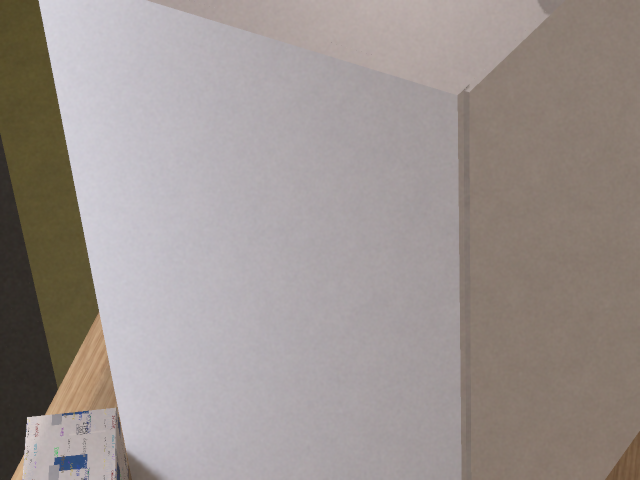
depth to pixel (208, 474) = 117 cm
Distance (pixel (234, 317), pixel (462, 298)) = 19 cm
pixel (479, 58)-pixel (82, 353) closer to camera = pixel (479, 58)
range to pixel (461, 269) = 90 cm
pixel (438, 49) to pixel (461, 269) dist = 13 cm
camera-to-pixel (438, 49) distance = 86 cm
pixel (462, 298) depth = 91 cm
